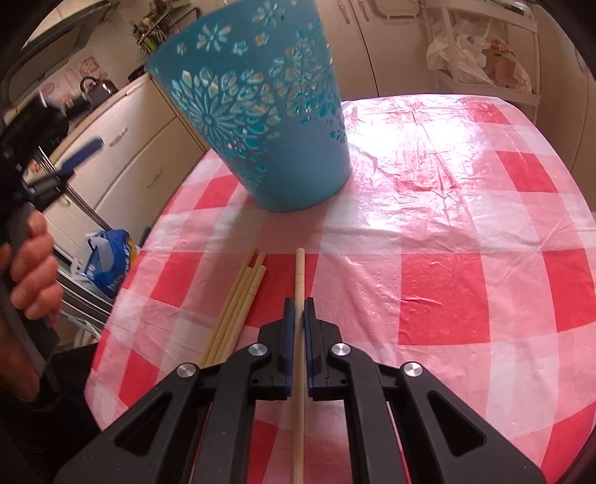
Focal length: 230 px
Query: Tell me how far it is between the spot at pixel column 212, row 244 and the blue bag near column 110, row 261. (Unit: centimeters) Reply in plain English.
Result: Measured in 3D, the distance from the spot at pixel column 212, row 244 to the blue bag near column 110, row 261 is 56.9 centimeters.
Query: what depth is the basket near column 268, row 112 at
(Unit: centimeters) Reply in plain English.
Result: The basket near column 268, row 112 appears at a camera distance of 11.6 centimeters.
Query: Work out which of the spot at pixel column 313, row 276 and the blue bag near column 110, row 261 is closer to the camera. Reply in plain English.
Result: Comparing how far the spot at pixel column 313, row 276 and the blue bag near column 110, row 261 are from the camera, the nearer is the spot at pixel column 313, row 276.
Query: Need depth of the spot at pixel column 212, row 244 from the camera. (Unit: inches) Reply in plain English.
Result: Looking through the camera, the spot at pixel column 212, row 244 is about 8.1 inches away.
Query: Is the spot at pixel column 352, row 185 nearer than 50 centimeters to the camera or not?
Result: yep
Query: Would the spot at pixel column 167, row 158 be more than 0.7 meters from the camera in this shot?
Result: yep
